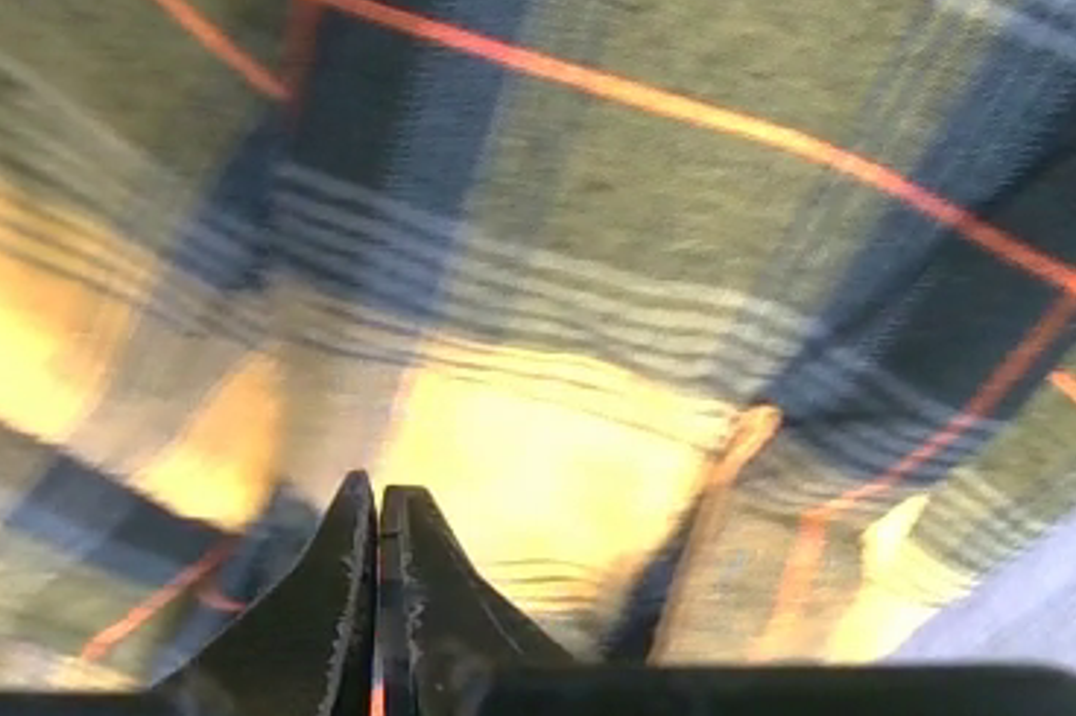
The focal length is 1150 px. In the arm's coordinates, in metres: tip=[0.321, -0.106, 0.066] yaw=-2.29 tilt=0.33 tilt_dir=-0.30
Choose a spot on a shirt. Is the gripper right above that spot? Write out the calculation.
Shirt: pixel (647, 147)
Spot straight below the gripper: (426, 323)
Offset right in the picture ≈ 0.032 m
Offset up in the picture ≈ 0.030 m
Picture right, in the arm's axes = (cos(yaw), sin(yaw)) = (cos(-2.29), sin(-2.29)) = (-0.659, -0.752)
Picture up, in the arm's axes = (-sin(yaw), cos(yaw)) = (0.752, -0.659)
Move = offset right × picture right + offset up × picture up = 0.032 × (-0.659, -0.752) + 0.030 × (0.752, -0.659) = (0.001, -0.044) m
New position = tip + move = (0.321, -0.106) + (0.001, -0.044) = (0.322, -0.150) m
Length of the move = √(0.001² + (-0.044)²) = 0.044 m
Lined up (within 0.02 m)? 0.044 ≥ 0.02, so no
